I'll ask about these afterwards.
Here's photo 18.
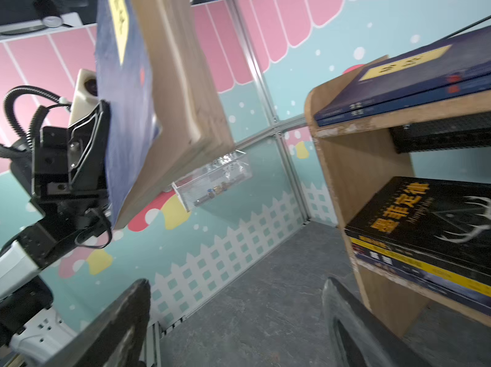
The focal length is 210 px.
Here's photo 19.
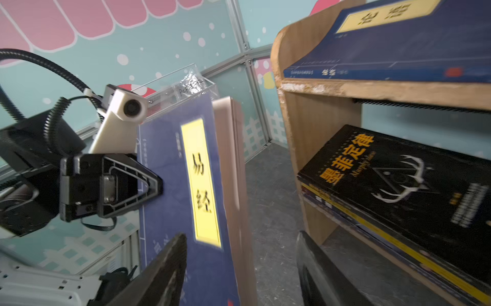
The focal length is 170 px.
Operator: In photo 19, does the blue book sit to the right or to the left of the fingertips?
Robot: Right
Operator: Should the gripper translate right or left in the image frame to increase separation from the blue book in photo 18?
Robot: Left
